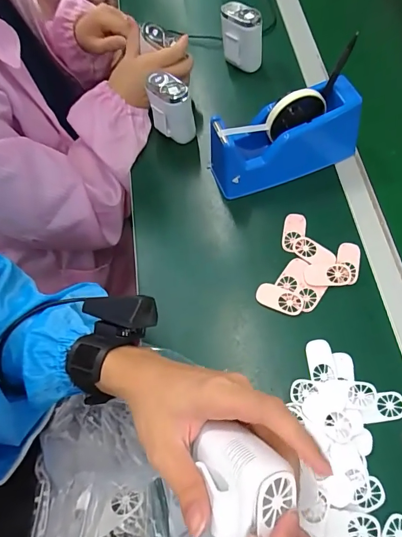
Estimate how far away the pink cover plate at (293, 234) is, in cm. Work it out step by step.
Endpoints: (296, 213), (291, 252)
Actual span ≈ 5.2 cm
Span in the image = √((296 − 291)² + (252 − 213)²) = 39 px
Focal length ≈ 380 px
Distance from the camera = focal length × actual span / span in the image = 380 × 5.2 / 39 = 50.7 cm
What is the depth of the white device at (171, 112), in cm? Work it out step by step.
Endpoints: (164, 73), (178, 144)
Actual span ≈ 10.4 cm
Span in the image = √((178 − 164)² + (144 − 73)²) = 72 px
Distance from the camera = focal length × actual span / span in the image = 380 × 10.4 / 72 = 54.9 cm
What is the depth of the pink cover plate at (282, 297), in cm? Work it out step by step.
Endpoints: (256, 291), (303, 308)
Actual span ≈ 6.1 cm
Span in the image = √((303 − 256)² + (308 − 291)²) = 50 px
Distance from the camera = focal length × actual span / span in the image = 380 × 6.1 / 50 = 46.4 cm
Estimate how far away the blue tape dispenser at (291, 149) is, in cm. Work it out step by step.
Endpoints: (211, 163), (361, 114)
Actual span ≈ 21.4 cm
Span in the image = √((361 − 211)² + (163 − 114)²) = 158 px
Distance from the camera = focal length × actual span / span in the image = 380 × 21.4 / 158 = 51.5 cm
